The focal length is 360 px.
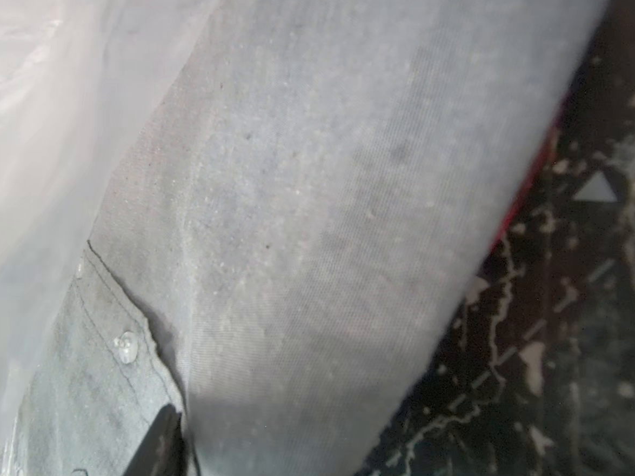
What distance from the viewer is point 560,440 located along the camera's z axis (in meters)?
0.098

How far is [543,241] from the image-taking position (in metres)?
0.104

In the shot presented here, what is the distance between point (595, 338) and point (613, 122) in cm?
4.6

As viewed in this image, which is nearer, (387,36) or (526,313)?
(387,36)

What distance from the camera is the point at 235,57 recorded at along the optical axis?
0.343 ft

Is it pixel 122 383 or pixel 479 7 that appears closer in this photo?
pixel 479 7

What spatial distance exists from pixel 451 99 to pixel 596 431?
73 mm

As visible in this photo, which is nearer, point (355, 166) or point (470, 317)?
point (355, 166)

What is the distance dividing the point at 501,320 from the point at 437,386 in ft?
0.077

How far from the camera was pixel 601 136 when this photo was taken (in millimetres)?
101

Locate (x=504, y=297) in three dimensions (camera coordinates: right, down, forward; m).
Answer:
(0.045, 0.014, 0.107)

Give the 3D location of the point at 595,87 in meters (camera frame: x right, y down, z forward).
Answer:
(0.063, -0.034, 0.101)

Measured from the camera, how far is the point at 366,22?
8.1cm

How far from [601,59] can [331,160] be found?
0.068 m

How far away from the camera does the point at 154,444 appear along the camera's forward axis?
75 mm

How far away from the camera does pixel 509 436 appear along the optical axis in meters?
0.102

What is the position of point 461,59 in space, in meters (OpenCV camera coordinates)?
(0.030, -0.037, 0.086)

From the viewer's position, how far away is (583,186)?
10.1 cm

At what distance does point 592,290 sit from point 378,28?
0.239ft

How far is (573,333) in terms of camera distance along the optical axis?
99 mm
